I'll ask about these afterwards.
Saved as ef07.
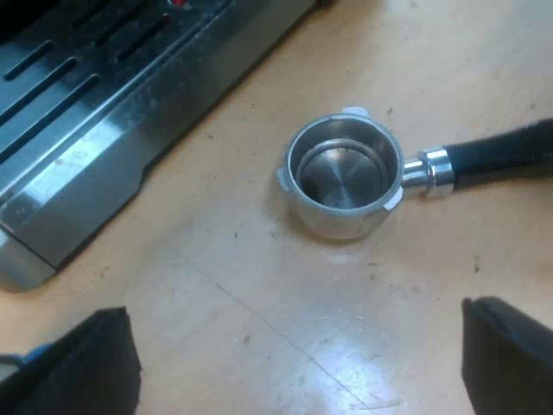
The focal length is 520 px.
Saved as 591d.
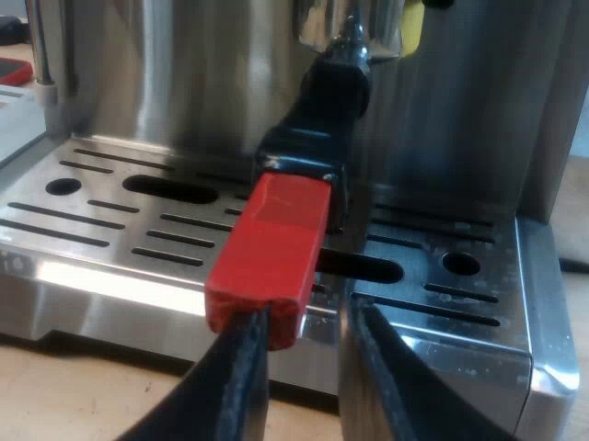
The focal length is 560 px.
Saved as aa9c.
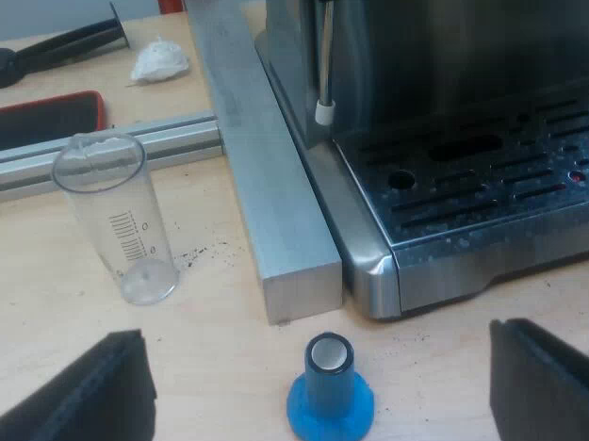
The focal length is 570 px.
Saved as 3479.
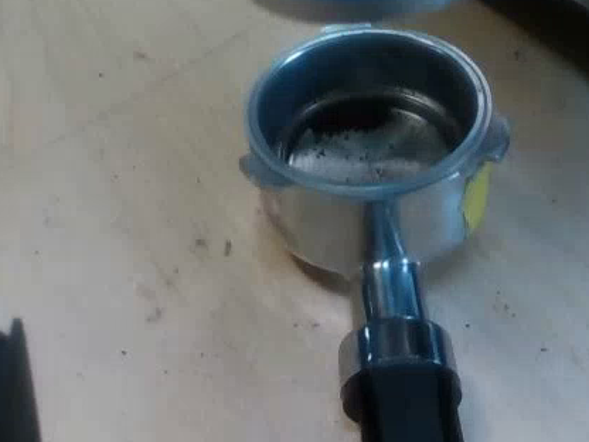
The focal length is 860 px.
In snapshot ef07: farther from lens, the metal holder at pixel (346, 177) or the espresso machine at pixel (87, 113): the metal holder
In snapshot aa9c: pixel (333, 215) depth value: 375 mm
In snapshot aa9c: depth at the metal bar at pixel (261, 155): 419 mm
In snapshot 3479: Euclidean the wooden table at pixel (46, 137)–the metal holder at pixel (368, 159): 92 mm
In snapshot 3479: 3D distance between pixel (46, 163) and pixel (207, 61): 60 mm
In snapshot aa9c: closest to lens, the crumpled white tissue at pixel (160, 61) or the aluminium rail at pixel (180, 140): the aluminium rail
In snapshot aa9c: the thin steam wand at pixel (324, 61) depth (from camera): 370 mm
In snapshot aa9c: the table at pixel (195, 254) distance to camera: 428 mm
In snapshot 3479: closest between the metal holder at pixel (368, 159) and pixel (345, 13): pixel (345, 13)
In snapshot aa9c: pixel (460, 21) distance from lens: 383 mm
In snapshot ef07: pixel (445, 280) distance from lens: 283 mm
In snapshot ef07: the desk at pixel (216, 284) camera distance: 275 mm
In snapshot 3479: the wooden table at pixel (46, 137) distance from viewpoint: 250 mm
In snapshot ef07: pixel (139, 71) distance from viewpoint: 253 mm
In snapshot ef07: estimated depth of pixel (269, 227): 288 mm
